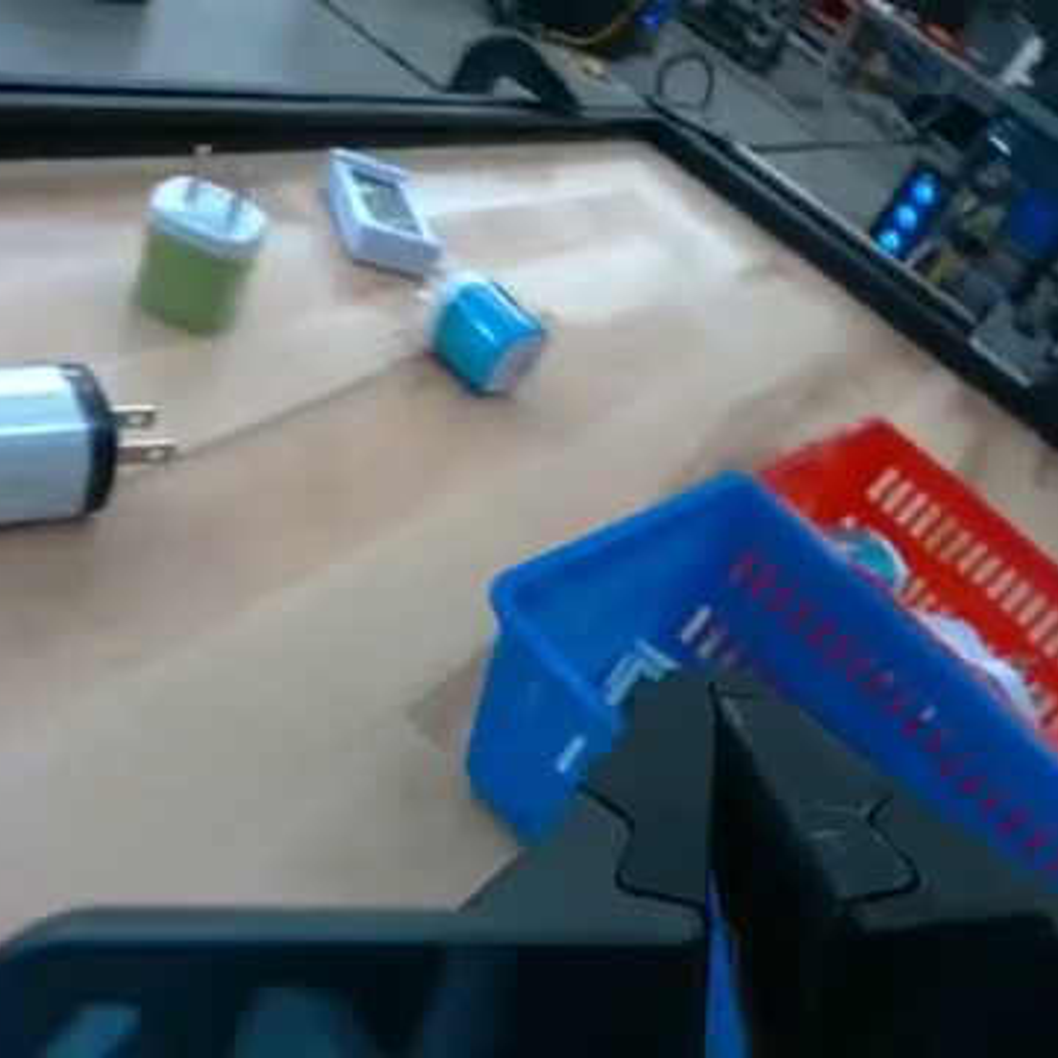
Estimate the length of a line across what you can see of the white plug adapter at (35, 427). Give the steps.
Physical size ≈ 3.3 cm
Edges: (31, 365), (43, 517)
Apparent size = √((43 − 31)² + (517 − 365)²) = 152 px
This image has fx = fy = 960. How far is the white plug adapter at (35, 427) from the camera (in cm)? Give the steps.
Distance from the camera = focal length × physical size ÷ apparent size = 960 × 3.3 ÷ 152 = 20.8 cm
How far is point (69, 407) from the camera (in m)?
0.204
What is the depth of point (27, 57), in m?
1.979
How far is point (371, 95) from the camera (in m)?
0.454
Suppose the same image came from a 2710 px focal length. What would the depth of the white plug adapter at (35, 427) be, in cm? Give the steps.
Distance from the camera = focal length × physical size ÷ apparent size = 2710 × 3.3 ÷ 152 = 58.8 cm
